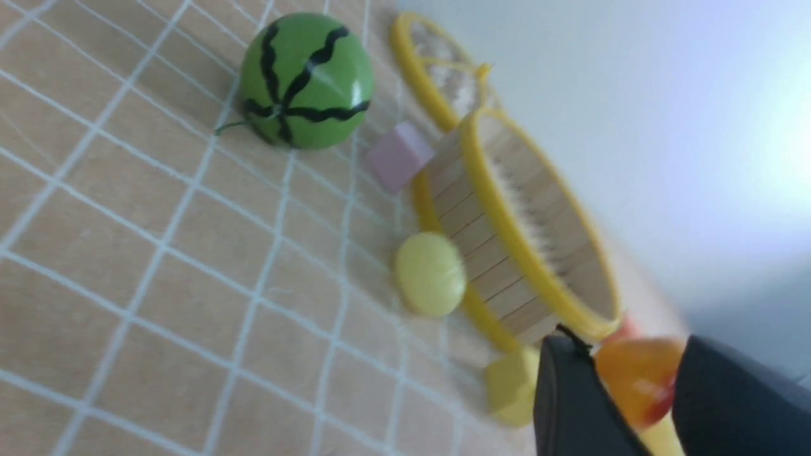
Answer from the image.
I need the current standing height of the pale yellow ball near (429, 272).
0.057 m.

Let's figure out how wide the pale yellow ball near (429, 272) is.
0.044 m.

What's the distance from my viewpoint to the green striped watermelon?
0.308 m.

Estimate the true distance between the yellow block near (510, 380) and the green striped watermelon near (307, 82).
0.231 m.

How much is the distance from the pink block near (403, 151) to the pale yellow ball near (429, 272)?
0.099 m.

